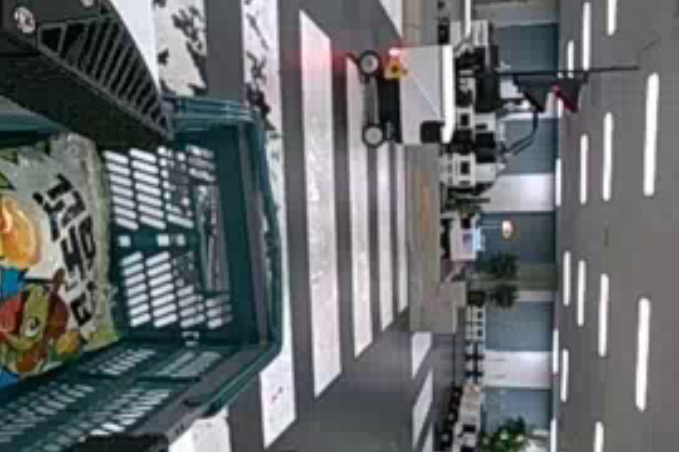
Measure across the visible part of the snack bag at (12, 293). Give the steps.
True size ≈ 14.5 cm
Endpoints: (4, 152), (17, 380)
Size in the image = sqrt((17 - 4)^2 + (380 - 152)^2) = 228 px
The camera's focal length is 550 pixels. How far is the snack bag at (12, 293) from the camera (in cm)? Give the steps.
Distance from the camera = focal length * true size / size in the image = 550 * 14.5 / 228 = 35.0 cm
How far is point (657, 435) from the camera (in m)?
5.423
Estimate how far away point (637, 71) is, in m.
6.374
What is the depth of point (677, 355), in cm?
490.8
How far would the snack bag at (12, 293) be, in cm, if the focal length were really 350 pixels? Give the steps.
Distance from the camera = focal length * true size / size in the image = 350 * 14.5 / 228 = 22.3 cm
